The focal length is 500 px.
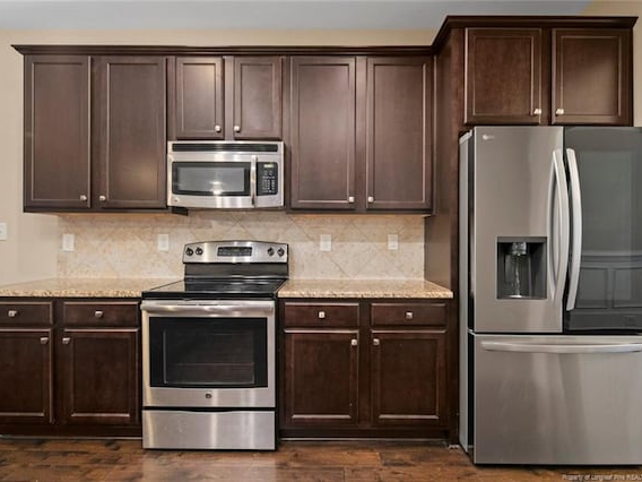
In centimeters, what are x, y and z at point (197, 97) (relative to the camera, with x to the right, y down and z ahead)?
(-79, -92, 318)

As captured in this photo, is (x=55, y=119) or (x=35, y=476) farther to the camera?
(x=55, y=119)

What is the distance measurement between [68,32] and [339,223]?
7.80ft

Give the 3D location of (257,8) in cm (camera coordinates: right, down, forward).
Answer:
(-42, -152, 324)

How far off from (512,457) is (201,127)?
2622mm

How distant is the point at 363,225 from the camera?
352cm

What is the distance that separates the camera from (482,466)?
2600mm

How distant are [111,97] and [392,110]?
1787mm

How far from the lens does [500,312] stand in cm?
257

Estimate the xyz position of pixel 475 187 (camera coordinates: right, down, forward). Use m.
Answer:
(0.80, -0.28, 2.58)

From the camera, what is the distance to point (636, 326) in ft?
8.27

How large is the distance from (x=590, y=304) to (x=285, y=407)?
5.66 ft

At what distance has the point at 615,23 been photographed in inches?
106

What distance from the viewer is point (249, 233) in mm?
3513

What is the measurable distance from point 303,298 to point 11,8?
8.88 ft

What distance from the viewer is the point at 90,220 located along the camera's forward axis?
3.55m

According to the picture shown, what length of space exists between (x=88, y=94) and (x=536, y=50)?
8.82 feet

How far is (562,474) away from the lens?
2.52 m

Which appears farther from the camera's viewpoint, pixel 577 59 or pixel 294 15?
pixel 294 15

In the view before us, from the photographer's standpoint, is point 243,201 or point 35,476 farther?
point 243,201

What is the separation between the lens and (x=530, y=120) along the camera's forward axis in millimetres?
2720
